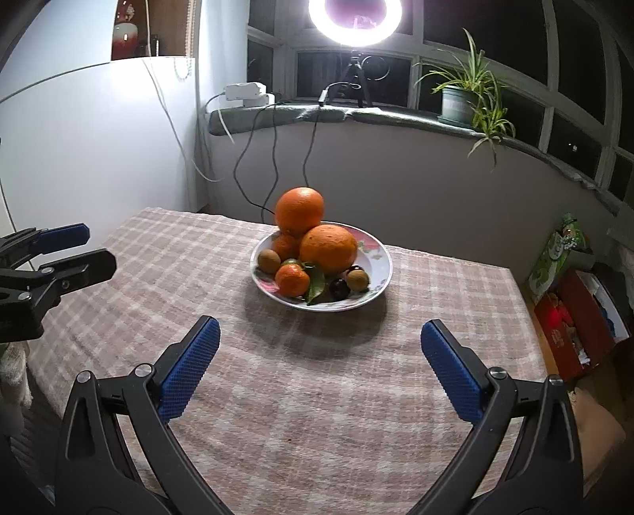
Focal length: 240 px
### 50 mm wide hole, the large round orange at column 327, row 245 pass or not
no

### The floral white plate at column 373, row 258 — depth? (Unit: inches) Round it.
13 in

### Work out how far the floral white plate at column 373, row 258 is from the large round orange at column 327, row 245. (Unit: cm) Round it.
8 cm

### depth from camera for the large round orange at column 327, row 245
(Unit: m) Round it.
0.28 m

